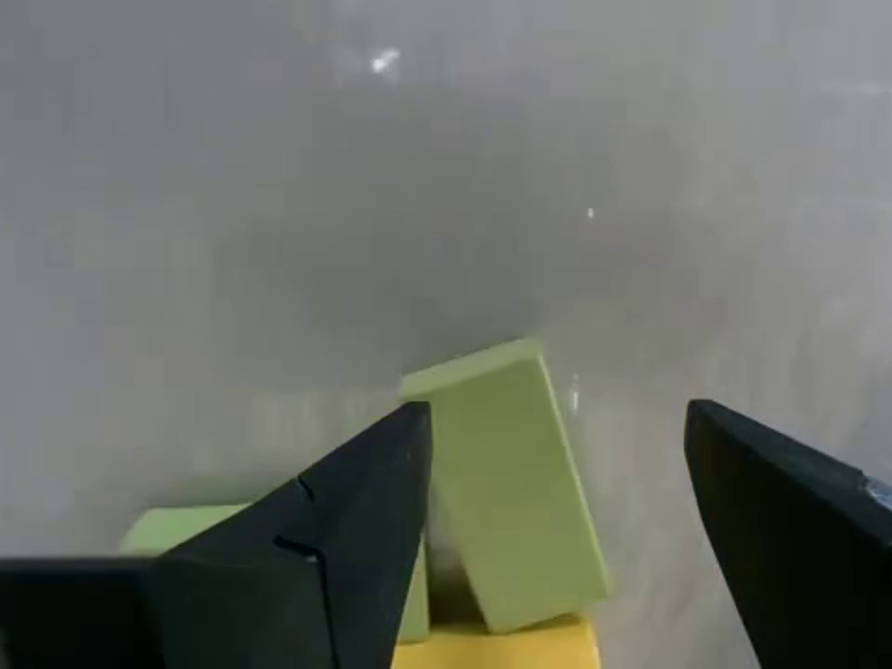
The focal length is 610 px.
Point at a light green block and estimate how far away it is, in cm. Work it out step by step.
Pixel: (504, 487)
Edges: (440, 508), (575, 467)
Size in the image = sqrt((575 - 440)**2 + (508 - 467)**2) = 141 px
True size ~ 3.1 cm
Depth = focal length * true size / size in the image = 610 * 3.1 / 141 = 13.4 cm
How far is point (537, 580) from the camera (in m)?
0.139
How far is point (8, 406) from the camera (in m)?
0.129
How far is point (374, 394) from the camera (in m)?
0.136
